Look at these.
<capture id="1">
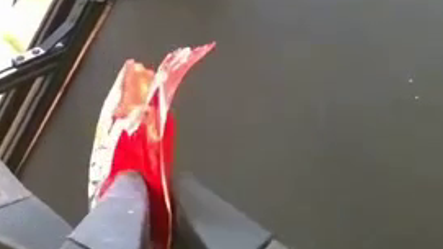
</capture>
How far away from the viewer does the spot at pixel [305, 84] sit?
16.7 in
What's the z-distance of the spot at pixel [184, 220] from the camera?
3.4 in
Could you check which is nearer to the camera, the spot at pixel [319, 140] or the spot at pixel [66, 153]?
the spot at pixel [319, 140]
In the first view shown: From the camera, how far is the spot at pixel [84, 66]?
22.6 in
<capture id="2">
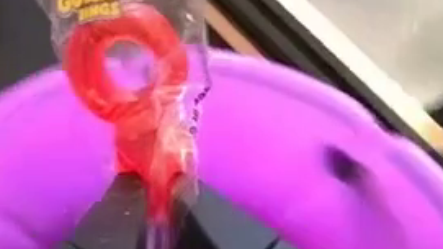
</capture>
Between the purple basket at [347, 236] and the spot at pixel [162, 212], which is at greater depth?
the purple basket at [347, 236]
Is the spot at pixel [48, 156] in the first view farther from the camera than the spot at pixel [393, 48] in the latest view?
no
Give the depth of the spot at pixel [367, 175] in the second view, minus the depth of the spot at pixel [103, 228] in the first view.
3.9 in
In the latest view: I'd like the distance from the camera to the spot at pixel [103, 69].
4.0 in
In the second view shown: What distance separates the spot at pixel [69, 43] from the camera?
4.0 in
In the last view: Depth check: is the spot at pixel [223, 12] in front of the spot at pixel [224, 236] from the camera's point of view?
no
